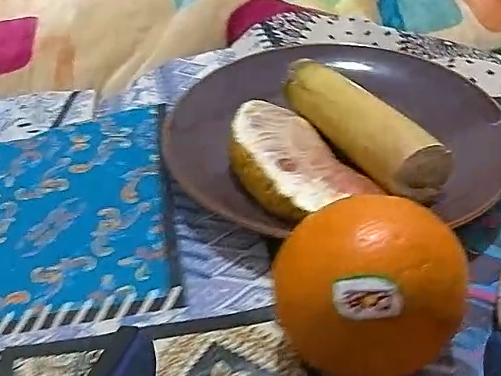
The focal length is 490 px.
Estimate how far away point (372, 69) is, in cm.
32.8
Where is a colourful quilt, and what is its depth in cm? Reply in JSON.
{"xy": [33, 2], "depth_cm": 48.5}
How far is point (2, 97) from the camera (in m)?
0.422
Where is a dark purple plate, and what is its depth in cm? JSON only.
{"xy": [428, 92], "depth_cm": 30.7}
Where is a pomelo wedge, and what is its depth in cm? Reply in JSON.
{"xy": [281, 158], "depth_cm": 22.1}
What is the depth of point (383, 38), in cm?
43.8
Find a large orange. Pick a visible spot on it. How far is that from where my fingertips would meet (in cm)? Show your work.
Where the fingertips would meet: at (320, 330), depth ≈ 13.1 cm
Large orange: at (369, 276), depth ≈ 13.9 cm
Ahead = object depth − fingertip depth = 13.9 − 13.1 = 0.8 cm
Right of the fingertips ≈ 1.4 cm
Down from the fingertips ≈ -1.3 cm
Straight-line distance = √(ahead² + right² + down²) = √(0.8² + 1.4² + (-1.3)²) = 2.1 cm
